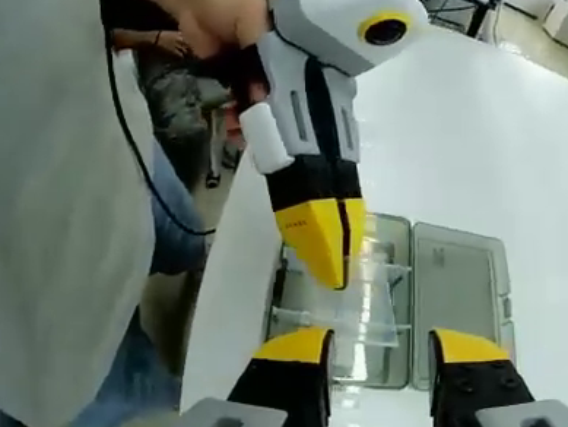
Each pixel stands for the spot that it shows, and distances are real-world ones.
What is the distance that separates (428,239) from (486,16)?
92.1cm

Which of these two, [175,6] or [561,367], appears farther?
[561,367]

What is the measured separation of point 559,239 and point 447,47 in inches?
19.56

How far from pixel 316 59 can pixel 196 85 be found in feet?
2.731

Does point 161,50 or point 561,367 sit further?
point 161,50

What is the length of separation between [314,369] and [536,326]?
1.110 feet

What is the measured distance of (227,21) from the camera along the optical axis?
15.4 centimetres

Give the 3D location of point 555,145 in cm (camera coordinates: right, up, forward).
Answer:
(50.8, 12.8, 40.8)

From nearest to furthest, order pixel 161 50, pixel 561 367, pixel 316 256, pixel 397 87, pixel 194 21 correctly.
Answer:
pixel 316 256
pixel 194 21
pixel 561 367
pixel 397 87
pixel 161 50

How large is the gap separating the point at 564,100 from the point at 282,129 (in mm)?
823

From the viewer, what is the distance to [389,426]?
0.224 meters

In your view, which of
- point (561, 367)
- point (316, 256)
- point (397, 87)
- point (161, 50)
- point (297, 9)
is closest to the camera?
point (297, 9)

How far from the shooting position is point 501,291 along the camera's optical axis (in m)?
0.259

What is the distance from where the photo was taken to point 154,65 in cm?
79.9

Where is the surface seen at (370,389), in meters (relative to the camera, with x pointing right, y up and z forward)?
(0.069, -0.165, 0.245)

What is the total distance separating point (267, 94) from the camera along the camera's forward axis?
139mm

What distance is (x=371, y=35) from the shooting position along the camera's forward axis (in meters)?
0.132

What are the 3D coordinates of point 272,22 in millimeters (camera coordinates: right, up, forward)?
(-12, 98, 140)

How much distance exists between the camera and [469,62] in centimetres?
53.1

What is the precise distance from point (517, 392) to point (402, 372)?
7.30 inches

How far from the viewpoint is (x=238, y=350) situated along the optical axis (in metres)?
0.269

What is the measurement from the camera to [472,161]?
0.380m

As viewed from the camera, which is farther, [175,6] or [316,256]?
[175,6]
